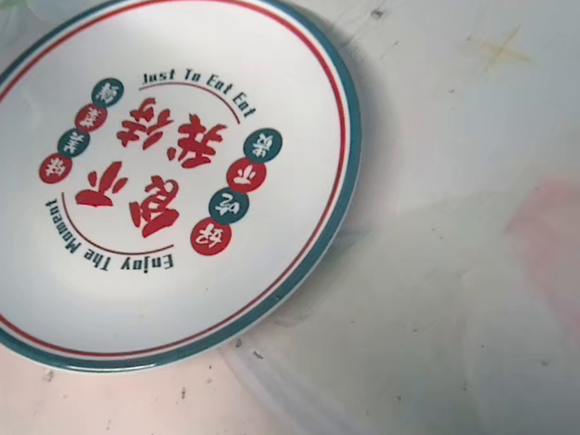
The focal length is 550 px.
> Is it more than 11 centimetres from the camera to the spot at 48,414? Return a boolean.
true
> Next: the spot at 64,204 or the spot at 373,419, which is closer to the camera?
spot at 373,419
> Please tell me the depth of the spot at 159,289 as seen from the camera. (Unit: cm) Just the number.
23.1
